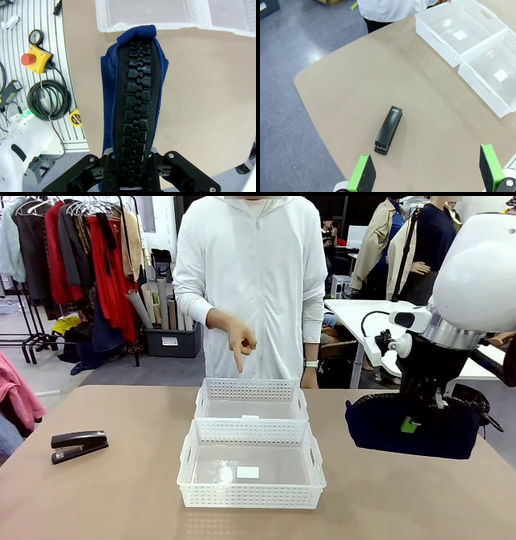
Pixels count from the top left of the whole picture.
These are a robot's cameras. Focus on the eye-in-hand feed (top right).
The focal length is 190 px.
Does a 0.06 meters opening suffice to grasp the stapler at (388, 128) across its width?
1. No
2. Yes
2.
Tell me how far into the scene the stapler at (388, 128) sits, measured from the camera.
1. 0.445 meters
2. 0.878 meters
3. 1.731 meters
1.
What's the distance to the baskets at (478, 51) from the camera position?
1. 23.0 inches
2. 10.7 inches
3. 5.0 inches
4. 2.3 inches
1.
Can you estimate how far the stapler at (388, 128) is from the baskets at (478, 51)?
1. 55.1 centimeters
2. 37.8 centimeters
2.
